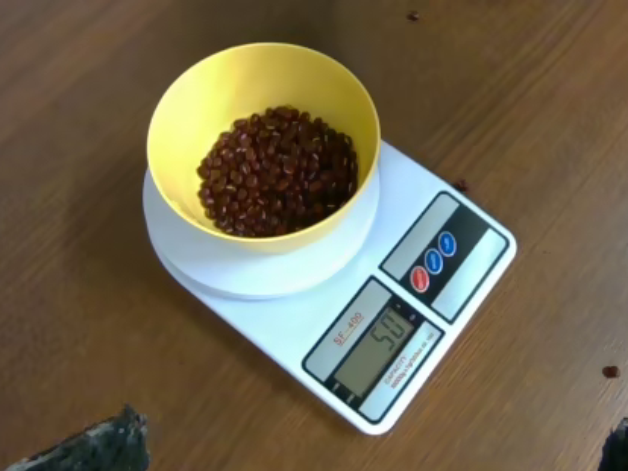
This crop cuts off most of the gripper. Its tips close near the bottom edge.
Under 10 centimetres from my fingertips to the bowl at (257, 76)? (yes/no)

No.

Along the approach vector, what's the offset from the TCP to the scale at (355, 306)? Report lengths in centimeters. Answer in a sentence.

The forward offset of the scale at (355, 306) from the gripper's fingertips along the approach axis is 18.2 centimetres.

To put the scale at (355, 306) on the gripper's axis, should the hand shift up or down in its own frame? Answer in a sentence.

In the tool frame, the vertical direction toward the scale at (355, 306) is down.

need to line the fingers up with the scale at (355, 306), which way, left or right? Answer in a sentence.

Horizontally, the scale at (355, 306) is offset from the gripper to the left.

